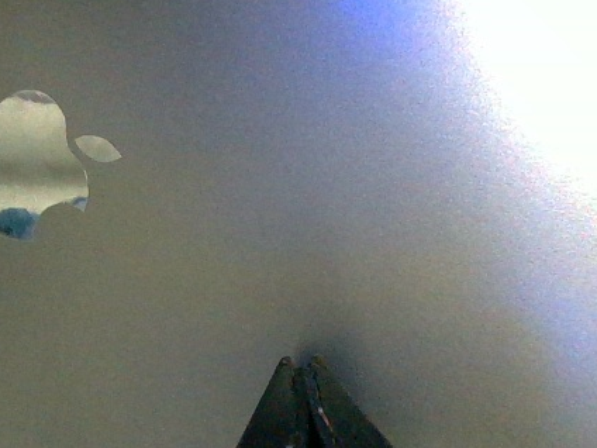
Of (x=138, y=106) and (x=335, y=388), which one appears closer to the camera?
(x=335, y=388)

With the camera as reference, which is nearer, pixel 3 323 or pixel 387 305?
pixel 387 305

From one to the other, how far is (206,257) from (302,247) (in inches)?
0.75

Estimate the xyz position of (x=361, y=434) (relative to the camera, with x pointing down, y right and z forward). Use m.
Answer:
(0.029, 0.008, 0.076)

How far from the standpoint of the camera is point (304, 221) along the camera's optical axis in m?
0.099

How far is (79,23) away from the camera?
0.109 meters

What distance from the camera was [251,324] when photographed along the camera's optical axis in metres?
0.104

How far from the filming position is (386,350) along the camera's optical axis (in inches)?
3.81

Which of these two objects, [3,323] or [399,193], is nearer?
[399,193]

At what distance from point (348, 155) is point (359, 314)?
0.027 metres

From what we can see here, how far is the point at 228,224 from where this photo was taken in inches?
4.07

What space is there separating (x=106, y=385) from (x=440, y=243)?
2.89 inches

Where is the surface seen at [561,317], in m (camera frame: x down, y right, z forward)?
(0.014, 0.040, 0.089)

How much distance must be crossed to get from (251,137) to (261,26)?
19 millimetres

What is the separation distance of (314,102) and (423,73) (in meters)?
0.018

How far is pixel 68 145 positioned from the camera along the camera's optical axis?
0.113 metres

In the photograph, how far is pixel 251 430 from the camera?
2.95 inches

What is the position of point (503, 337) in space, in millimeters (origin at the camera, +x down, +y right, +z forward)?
(18, 32, 91)

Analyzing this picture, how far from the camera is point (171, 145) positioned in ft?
0.346

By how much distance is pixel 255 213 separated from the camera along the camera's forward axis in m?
0.102

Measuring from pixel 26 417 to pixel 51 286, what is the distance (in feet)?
0.109
